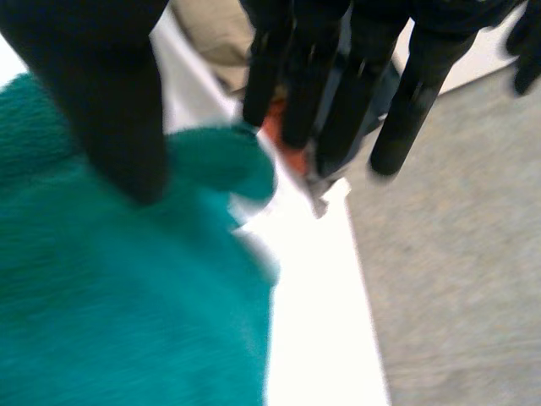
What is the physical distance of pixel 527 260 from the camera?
1.769 feet

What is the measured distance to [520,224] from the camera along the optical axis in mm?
571

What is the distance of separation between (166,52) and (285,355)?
28.3cm

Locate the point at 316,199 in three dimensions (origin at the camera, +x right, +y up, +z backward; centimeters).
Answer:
(7.4, 0.1, -50.3)

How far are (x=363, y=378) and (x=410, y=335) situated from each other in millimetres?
171

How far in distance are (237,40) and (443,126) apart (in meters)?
0.598

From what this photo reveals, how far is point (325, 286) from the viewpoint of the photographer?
1.448 feet

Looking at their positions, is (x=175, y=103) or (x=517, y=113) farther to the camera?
(x=517, y=113)

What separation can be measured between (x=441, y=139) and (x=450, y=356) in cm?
45.1

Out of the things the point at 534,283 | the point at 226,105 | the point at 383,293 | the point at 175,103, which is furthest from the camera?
the point at 383,293

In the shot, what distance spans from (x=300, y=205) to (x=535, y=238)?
1.366 feet

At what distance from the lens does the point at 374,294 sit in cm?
64.1

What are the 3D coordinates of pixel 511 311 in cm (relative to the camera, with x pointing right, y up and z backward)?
(38.2, -17.4, -51.5)

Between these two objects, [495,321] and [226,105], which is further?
[495,321]

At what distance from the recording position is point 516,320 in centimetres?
50.7

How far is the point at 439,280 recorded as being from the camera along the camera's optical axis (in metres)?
0.593

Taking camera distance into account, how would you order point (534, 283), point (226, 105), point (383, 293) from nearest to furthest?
1. point (226, 105)
2. point (534, 283)
3. point (383, 293)

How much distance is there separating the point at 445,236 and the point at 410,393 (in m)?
0.282

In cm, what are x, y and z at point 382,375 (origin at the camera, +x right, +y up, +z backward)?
(19.2, -29.4, -55.3)

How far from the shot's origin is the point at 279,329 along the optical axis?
0.295 metres

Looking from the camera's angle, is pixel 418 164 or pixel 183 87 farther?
pixel 418 164

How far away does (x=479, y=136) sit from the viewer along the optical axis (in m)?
0.696

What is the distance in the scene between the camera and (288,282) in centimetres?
34.5
